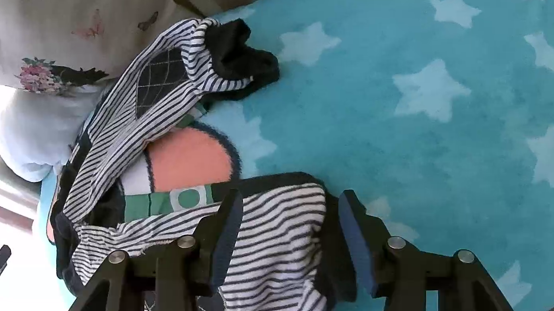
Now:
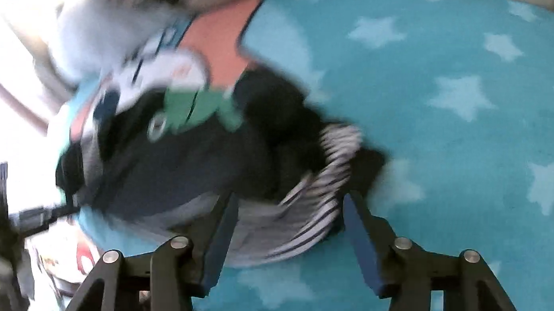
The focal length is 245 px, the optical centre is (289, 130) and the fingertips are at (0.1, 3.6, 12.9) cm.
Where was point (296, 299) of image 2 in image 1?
out of view
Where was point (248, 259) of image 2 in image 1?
out of view
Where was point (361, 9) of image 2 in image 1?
[282, 23]
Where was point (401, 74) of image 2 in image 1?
[349, 89]
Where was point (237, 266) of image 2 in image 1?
out of view
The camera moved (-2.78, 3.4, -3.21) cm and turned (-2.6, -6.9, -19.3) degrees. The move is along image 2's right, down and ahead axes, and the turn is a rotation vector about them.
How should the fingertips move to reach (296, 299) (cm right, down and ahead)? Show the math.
Match in image 1: out of view, so can't triangulate
Depth by eye ≈ 15.1 cm
Right of the camera ≈ 0.5 cm
Down from the camera ≈ 12.6 cm
From the fingertips = (right, down, depth) − fingertips = (0.5, 12.6, 15.1) − (0.1, 3.6, 12.9) = (0.4, 9.0, 2.2) cm
Between the fingers? no
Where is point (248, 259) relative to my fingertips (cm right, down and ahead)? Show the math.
Match in image 1: out of view, so can't triangulate
Depth by eye ≈ 16.9 cm
Right of the camera ≈ -3.2 cm
Down from the camera ≈ 10.0 cm
From the fingertips = (right, down, depth) − fingertips = (-3.2, 10.0, 16.9) − (0.1, 3.6, 12.9) = (-3.3, 6.4, 4.0) cm
Between the fingers? no
